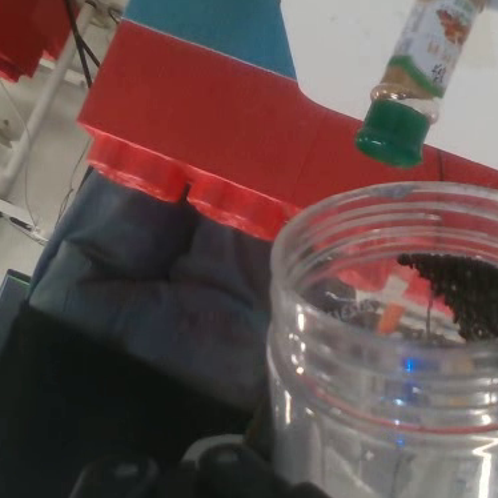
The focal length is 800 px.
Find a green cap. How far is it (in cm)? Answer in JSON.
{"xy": [393, 132], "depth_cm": 40.6}
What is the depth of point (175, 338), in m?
1.102
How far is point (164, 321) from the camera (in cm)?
110.8
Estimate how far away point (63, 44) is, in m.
2.622
